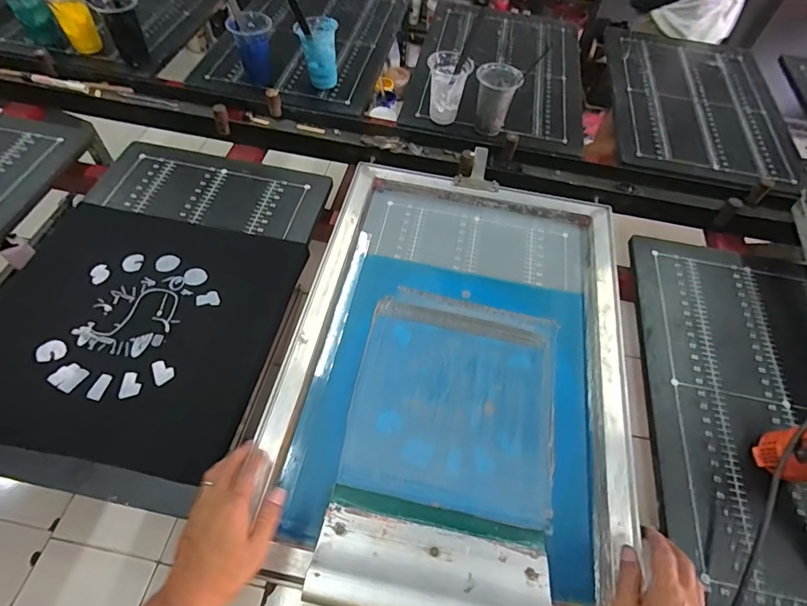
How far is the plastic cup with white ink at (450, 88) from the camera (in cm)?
92.7
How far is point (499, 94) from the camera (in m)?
0.877
